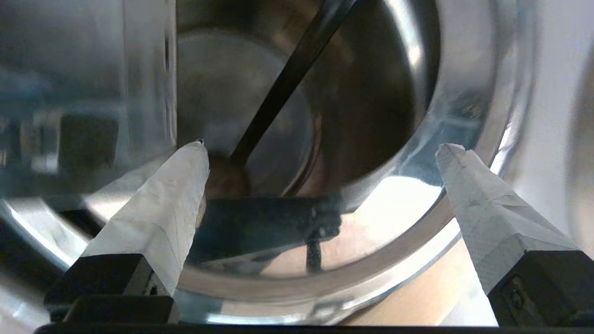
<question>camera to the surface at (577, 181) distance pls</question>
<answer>0.183 meters</answer>
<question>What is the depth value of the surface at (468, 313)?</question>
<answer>0.164 meters</answer>
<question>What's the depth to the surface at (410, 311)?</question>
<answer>0.154 meters</answer>
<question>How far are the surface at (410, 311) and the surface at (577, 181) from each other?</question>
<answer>0.134 meters</answer>
